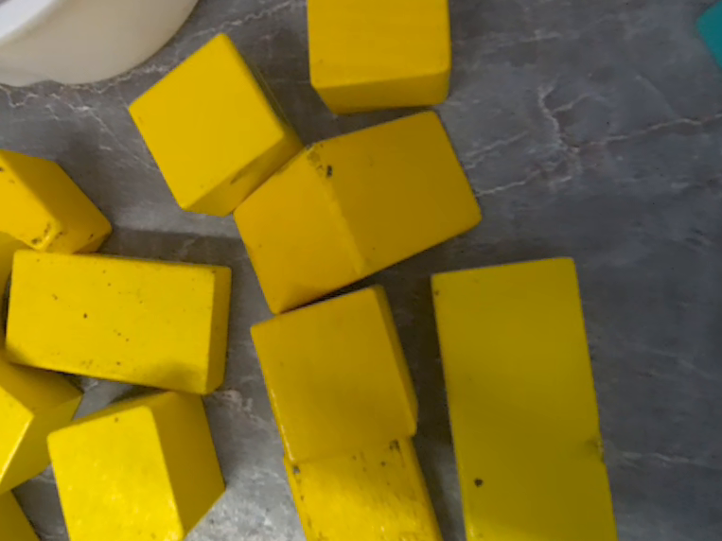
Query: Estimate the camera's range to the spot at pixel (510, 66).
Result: Around 16.5 centimetres.
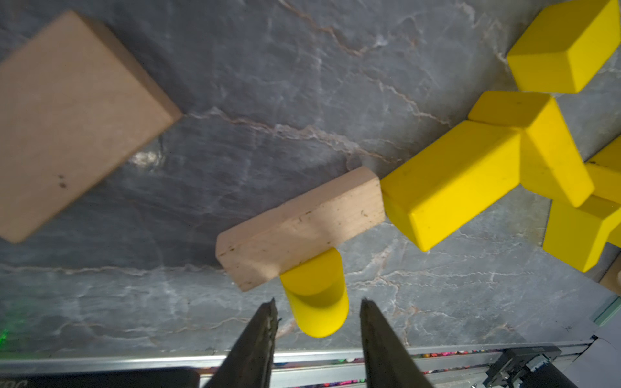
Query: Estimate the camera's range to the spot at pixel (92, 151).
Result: Around 6.3 centimetres.
